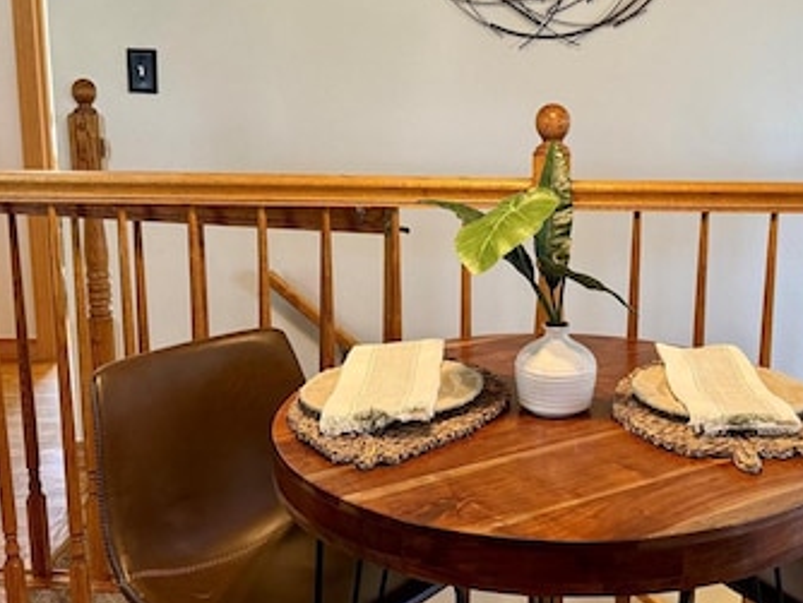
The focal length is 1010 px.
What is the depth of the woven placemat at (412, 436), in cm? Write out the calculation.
Edges: (291, 431), (510, 400)
Actual span ≈ 30.0 cm
Span in pixels = √((510 - 291)² + (431 - 400)²) = 221 px
Depth = focal length × actual span / span in pixels = 1010 × 30.0 / 221 = 137.1 cm
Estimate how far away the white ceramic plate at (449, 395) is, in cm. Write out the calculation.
Edges: (300, 390), (484, 388)
Actual span ≈ 27.2 cm
Span in pixels = √((484 - 300)² + (390 - 388)²) = 184 px
Depth = focal length × actual span / span in pixels = 1010 × 27.2 / 184 = 149.3 cm
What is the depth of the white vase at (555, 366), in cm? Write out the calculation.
Edges: (555, 326), (555, 418)
Actual span ≈ 13.4 cm
Span in pixels = 418 - 326 = 92 px
Depth = focal length × actual span / span in pixels = 1010 × 13.4 / 92 = 147.1 cm
